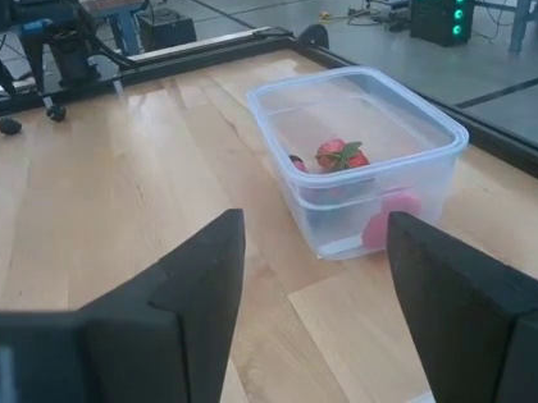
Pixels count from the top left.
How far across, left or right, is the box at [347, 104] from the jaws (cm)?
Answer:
right 5.4
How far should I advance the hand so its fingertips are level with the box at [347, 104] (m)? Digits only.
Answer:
0.292
